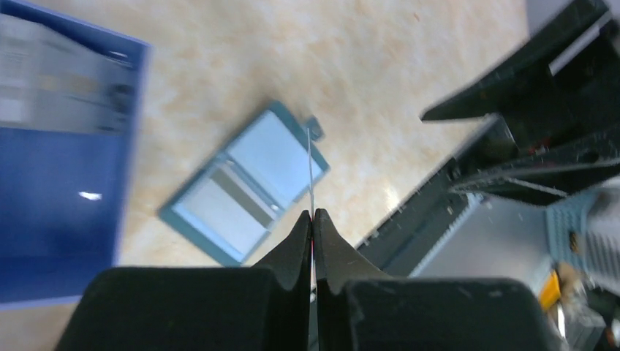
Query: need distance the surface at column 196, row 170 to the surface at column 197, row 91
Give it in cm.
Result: Just about 7.2 cm.
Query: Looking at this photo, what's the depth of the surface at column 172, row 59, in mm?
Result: Its depth is about 272 mm.
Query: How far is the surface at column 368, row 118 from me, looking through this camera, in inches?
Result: The camera is 16.3 in from the surface at column 368, row 118.
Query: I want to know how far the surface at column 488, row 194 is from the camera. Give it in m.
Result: About 0.228 m from the camera.
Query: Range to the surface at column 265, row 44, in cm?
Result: 31.8 cm from the camera.
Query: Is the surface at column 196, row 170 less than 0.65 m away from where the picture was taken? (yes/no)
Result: yes
